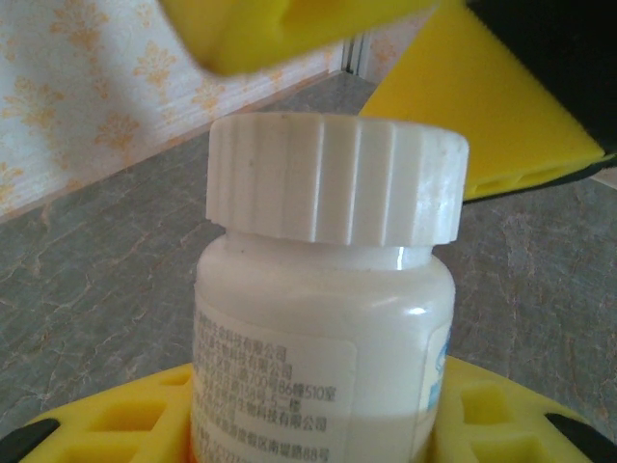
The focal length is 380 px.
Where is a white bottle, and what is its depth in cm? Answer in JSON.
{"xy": [324, 294], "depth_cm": 5.3}
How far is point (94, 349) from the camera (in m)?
0.310
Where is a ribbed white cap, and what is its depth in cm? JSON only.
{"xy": [294, 176], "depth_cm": 5.3}
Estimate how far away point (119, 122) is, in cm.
46.3
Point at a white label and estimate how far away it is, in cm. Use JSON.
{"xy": [273, 391], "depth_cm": 5.5}
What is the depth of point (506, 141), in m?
0.090
